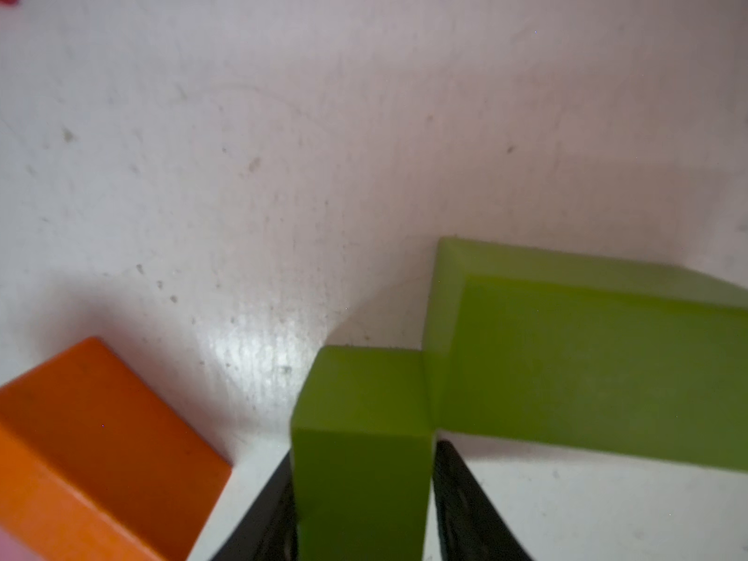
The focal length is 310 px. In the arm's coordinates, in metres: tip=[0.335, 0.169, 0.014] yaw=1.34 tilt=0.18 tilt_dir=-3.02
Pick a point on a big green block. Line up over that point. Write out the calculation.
Big green block: pixel (622, 358)
Going straight down, the gripper lands at: (377, 445)
Gap right in the picture ≈ 0.043 m
Gap up in the picture ≈ 0.049 m
Picture right, in the arm's axes = (cos(yaw), sin(yaw)) = (cos(1.34), sin(1.34)) = (0.229, 0.973)
Picture up, in the arm's axes = (-sin(yaw), cos(yaw)) = (-0.973, 0.229)
Move = gap right * picture right + gap up * picture up = 0.043 * (0.229, 0.973) + 0.049 * (-0.973, 0.229) = (-0.038, 0.053) m
Goal = tip + move = (0.335, 0.169) + (-0.038, 0.053) = (0.297, 0.222) m
Length of the move = sqrt((-0.038)^2 + 0.053^2) = 0.065 m
Already lined up (within 0.02 m)? 0.065 >= 0.02, so no
